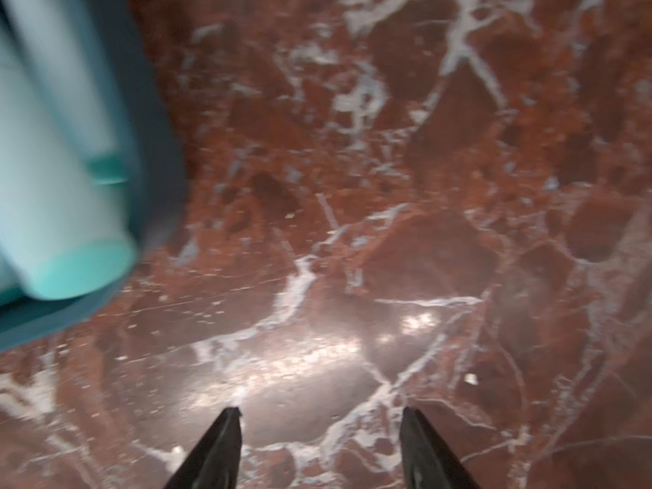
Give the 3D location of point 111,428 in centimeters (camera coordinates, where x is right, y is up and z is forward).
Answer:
(-13.5, -10.8, 19.2)

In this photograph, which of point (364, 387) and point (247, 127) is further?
point (364, 387)

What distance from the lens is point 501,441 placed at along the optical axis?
194 mm

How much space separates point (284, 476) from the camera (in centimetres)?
20.0

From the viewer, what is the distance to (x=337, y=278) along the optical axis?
17.2 centimetres

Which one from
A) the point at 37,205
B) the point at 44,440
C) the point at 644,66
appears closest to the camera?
the point at 37,205

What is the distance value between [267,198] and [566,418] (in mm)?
216

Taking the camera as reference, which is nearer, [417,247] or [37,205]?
[37,205]

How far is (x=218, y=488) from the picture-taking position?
7.5 cm

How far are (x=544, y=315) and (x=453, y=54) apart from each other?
0.140 metres

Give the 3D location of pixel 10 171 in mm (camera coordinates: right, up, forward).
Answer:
(-91, 20, 87)

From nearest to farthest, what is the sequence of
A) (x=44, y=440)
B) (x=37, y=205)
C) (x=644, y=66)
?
(x=37, y=205)
(x=644, y=66)
(x=44, y=440)

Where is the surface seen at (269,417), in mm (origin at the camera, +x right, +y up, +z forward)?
(-35, -100, 191)

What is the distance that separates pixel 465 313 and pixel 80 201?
18.0 centimetres

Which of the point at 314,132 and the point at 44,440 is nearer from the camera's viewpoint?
the point at 314,132

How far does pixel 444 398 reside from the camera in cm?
18.8

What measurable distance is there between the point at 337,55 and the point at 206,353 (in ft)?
0.547

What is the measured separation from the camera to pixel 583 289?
17.4cm

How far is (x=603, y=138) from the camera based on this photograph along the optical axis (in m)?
0.157

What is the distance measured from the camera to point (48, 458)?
197 millimetres

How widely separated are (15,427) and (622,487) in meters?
0.388

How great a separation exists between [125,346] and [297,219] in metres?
0.124

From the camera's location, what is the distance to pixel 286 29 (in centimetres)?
14.6
